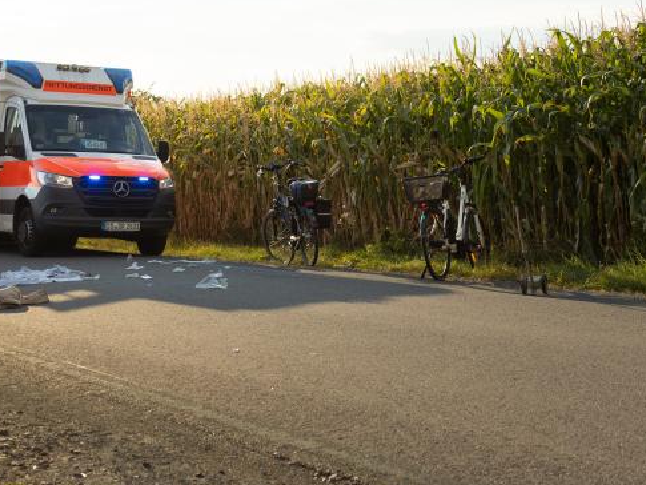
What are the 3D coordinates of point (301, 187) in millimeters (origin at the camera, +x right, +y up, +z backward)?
(-293, 760, -17363)

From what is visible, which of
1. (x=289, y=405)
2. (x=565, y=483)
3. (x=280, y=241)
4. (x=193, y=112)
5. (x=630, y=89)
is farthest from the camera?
(x=193, y=112)

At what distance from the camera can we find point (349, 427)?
620 centimetres

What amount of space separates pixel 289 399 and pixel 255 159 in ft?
49.3

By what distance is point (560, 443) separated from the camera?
19.1 feet

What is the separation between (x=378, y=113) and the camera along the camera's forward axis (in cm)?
1829

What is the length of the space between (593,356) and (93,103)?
13.2m

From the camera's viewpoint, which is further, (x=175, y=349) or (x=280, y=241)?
(x=280, y=241)

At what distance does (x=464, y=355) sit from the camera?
8361mm

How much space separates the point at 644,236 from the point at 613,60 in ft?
6.76

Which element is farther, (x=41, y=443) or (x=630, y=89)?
(x=630, y=89)

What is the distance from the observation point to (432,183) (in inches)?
564

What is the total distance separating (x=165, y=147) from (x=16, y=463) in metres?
14.4

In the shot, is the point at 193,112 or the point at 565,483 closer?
the point at 565,483

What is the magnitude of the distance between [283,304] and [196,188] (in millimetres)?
11995

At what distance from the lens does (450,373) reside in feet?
25.2

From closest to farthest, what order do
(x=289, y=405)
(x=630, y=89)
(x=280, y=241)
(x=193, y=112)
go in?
(x=289, y=405) < (x=630, y=89) < (x=280, y=241) < (x=193, y=112)

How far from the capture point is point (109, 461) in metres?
5.53

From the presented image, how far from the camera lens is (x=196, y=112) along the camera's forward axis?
23575 millimetres

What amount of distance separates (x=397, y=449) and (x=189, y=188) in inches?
708

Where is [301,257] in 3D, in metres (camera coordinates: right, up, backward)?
(-0.30, -0.21, -17.69)

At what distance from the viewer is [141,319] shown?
10522 millimetres

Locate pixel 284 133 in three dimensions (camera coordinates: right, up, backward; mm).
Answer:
(-635, 1785, -20758)
